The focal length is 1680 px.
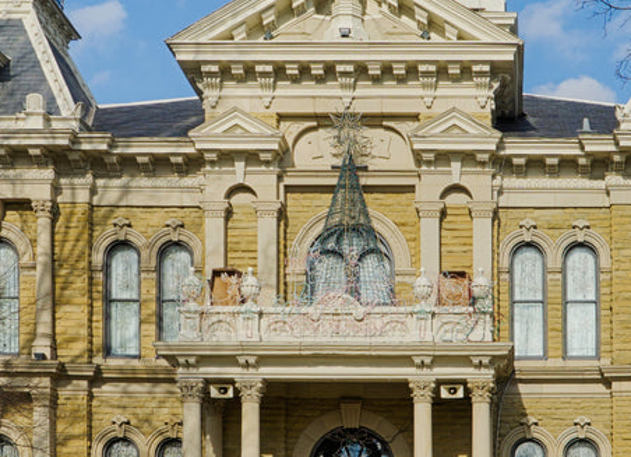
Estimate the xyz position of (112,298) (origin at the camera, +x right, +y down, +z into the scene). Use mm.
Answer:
(-4078, 1397, 33954)

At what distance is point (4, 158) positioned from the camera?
33439mm

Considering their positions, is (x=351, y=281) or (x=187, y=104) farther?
(x=187, y=104)

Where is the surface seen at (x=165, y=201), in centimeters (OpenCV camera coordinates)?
(-300, -53, 3370)

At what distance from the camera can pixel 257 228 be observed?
32.8m

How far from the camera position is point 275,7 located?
32.6 metres

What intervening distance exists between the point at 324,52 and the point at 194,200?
4.03 m

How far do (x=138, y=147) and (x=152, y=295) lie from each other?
2961mm

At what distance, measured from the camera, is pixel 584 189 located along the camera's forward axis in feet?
109

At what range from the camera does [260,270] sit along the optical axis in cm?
3246

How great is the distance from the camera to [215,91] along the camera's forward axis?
3290cm

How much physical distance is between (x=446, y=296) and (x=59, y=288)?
8074 millimetres

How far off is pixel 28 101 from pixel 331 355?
835 centimetres

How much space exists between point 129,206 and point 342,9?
5828 mm

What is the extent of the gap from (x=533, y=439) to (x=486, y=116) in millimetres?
6378

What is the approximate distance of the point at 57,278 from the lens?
110 ft

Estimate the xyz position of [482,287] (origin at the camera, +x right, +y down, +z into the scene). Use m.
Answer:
(3.02, 1.06, 30.41)

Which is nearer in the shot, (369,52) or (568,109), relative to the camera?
(369,52)

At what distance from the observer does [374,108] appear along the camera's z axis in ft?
107

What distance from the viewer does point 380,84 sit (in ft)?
108
